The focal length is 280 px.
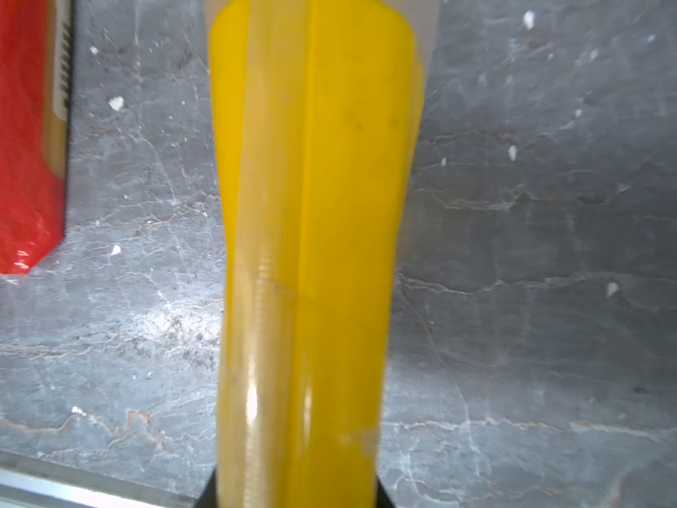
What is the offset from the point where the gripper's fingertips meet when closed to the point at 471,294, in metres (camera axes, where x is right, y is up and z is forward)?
(0.078, 0.031, 0.061)

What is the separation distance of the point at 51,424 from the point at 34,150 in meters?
0.14

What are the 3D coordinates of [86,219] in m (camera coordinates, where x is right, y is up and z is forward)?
(-0.136, 0.017, 0.136)

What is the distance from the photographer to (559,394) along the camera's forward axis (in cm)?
16.4

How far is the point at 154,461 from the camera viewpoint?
0.491 feet

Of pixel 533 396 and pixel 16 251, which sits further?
pixel 533 396

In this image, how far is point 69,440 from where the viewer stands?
0.14 metres

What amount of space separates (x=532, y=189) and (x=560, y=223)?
0.02 m

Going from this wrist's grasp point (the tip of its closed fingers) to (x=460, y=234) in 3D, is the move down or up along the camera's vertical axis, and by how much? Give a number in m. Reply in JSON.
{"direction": "up", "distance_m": 0.060}

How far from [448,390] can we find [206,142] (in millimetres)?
174

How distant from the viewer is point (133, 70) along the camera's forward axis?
5.18 inches

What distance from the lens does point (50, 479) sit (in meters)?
0.15

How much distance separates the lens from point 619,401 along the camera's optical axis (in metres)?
0.17

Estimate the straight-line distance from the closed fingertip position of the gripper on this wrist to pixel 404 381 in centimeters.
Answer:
7.8

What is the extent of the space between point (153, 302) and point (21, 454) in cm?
12.3

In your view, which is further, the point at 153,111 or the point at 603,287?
the point at 603,287

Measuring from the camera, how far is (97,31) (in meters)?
0.13

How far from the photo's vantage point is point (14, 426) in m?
0.14

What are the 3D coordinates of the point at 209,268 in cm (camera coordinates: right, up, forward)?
(-6.9, -0.7, 14.3)

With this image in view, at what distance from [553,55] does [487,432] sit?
0.17 meters

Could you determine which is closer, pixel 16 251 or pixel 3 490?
pixel 16 251

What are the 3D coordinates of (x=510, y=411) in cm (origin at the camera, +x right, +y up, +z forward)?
(8.7, -7.6, 16.2)

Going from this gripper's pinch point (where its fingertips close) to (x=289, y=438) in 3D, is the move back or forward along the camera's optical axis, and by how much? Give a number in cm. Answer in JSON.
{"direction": "back", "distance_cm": 4.4}

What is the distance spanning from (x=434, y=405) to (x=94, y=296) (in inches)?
7.55

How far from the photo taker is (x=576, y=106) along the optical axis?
0.496ft
